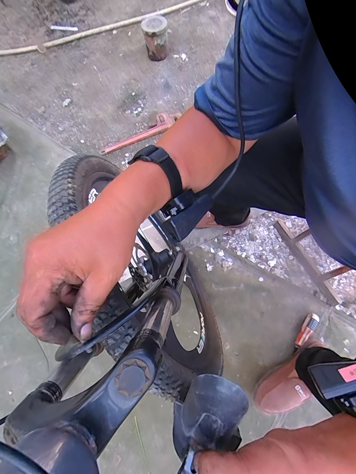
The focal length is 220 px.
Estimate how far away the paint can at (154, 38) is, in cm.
107.4
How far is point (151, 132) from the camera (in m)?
0.947
